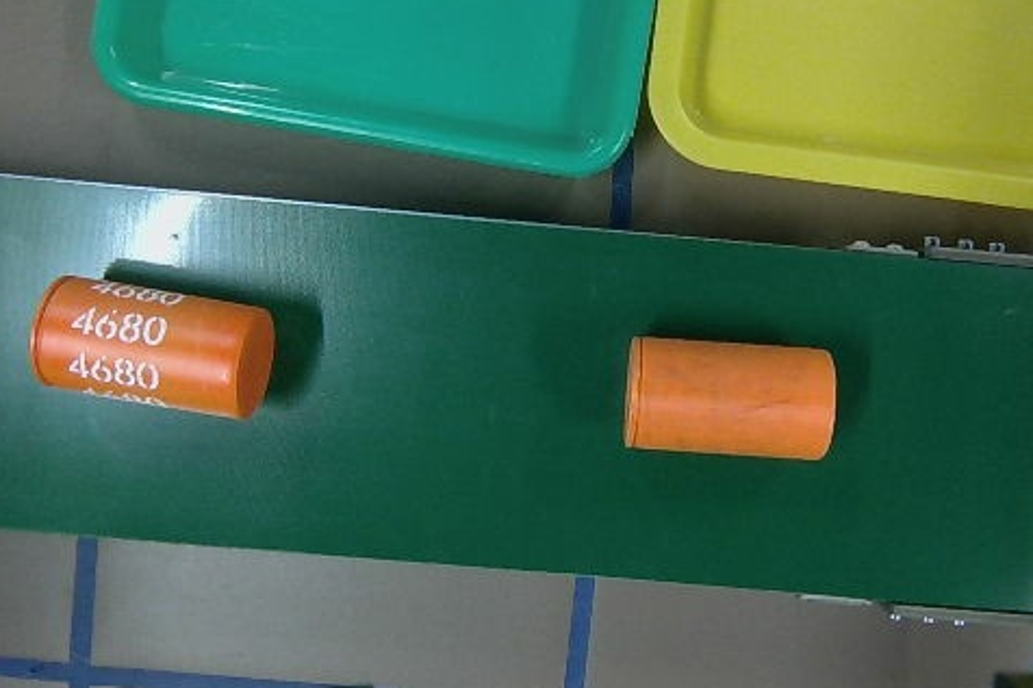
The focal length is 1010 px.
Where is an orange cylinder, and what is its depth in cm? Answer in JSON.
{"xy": [113, 339], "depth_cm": 40.0}
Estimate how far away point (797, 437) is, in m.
0.411
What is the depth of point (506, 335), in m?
0.433
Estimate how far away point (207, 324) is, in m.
0.404
